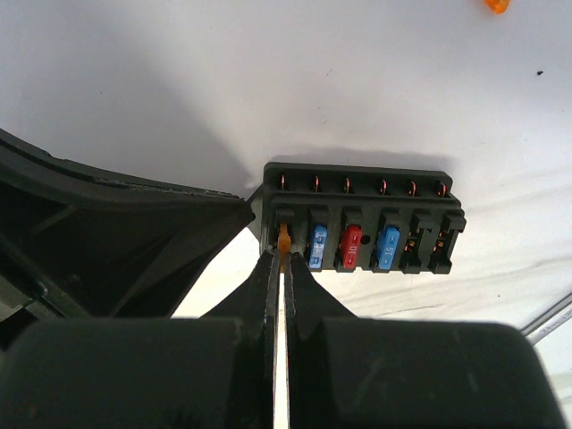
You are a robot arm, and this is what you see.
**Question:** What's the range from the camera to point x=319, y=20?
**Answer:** 143 mm

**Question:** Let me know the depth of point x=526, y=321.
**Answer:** 236 mm

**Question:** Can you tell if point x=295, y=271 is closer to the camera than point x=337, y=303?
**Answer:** no

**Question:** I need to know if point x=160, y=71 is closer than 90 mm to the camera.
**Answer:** no

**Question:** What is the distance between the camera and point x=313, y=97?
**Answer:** 157 mm

